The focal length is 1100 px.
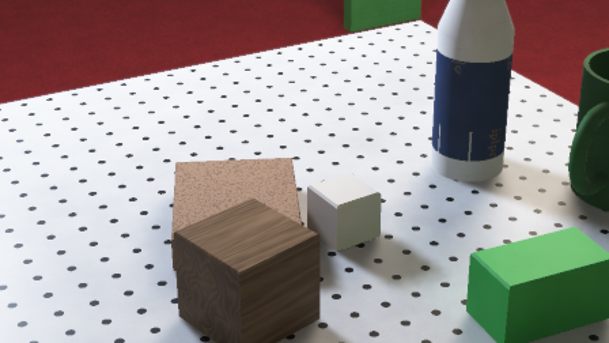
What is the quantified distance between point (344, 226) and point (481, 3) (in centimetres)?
16.0

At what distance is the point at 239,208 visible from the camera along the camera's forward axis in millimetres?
576

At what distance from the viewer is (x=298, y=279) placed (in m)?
0.554

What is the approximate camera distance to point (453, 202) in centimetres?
68.7

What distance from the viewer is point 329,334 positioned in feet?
1.860

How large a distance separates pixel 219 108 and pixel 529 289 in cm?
33.8

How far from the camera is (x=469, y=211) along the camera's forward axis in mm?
676

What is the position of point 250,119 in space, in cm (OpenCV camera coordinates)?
(-3.9, -3.8, 79.5)

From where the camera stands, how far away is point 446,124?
699 millimetres

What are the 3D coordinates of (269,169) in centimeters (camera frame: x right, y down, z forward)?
(-2.1, -0.1, 68.2)

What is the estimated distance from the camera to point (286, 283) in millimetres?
549

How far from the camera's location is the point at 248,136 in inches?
30.29

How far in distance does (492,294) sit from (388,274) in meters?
0.080
